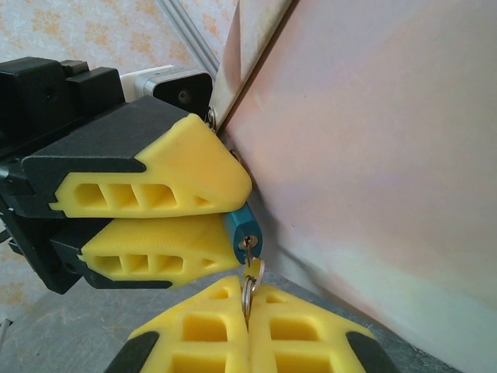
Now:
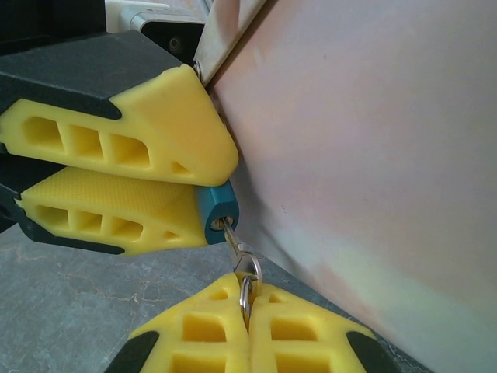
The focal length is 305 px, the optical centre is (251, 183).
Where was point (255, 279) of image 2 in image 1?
on the gripper
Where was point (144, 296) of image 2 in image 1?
hidden
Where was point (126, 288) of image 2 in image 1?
hidden
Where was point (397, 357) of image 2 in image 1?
[419, 353]
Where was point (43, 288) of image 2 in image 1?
[91, 344]
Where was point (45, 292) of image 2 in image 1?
[93, 347]
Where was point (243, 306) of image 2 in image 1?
moved
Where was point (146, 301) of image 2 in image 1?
hidden
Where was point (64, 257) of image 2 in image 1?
[105, 312]
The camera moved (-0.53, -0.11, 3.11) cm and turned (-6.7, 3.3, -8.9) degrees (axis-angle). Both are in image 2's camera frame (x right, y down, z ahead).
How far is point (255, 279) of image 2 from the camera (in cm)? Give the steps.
Same point in image 1: it moves with the camera, so can't triangulate
Depth by eye ≈ 8.6 cm
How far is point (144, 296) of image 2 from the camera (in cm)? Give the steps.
Same point in image 1: hidden, so can't triangulate
Depth by eye ≈ 26.7 cm
